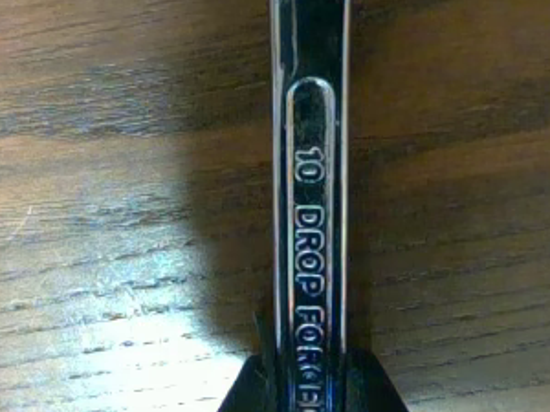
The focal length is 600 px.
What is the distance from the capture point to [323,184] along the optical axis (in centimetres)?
8.0

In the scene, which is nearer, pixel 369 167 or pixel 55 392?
pixel 369 167

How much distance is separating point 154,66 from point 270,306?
4.0 centimetres

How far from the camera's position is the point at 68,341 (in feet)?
0.333

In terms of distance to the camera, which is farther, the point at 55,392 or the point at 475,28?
the point at 55,392

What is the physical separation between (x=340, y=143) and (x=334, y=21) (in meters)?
0.016

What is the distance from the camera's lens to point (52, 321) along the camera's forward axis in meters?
0.101

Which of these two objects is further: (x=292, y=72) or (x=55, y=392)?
(x=55, y=392)

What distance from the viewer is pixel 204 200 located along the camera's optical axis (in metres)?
0.090

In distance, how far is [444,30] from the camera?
77mm

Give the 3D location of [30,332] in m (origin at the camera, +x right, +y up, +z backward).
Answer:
(-0.041, -0.021, -0.102)

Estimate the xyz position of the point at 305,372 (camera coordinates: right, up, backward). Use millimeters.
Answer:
(5, -24, -88)

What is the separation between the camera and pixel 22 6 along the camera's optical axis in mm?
83

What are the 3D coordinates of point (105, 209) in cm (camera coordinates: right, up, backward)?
(-2.6, 0.0, -9.2)

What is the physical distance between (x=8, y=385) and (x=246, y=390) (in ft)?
0.166

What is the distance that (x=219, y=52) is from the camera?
82mm

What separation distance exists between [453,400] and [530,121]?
4.7 centimetres

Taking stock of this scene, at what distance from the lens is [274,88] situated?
0.257 ft

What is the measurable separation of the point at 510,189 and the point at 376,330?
0.030m

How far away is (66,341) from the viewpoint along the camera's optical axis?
10.2 centimetres

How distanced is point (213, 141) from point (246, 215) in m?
0.012
